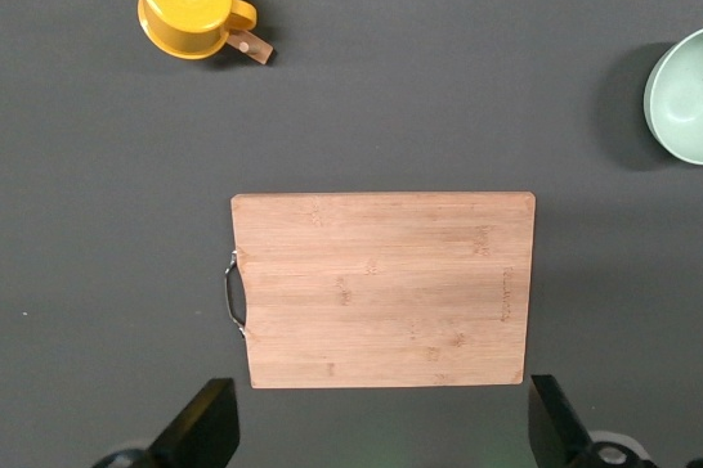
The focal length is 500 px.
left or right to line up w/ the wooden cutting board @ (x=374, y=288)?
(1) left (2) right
1
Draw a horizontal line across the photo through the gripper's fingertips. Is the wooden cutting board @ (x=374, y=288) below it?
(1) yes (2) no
2
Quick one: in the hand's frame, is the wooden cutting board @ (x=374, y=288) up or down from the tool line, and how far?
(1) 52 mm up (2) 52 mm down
2
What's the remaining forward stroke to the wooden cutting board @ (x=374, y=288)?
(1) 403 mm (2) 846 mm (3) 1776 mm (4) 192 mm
1
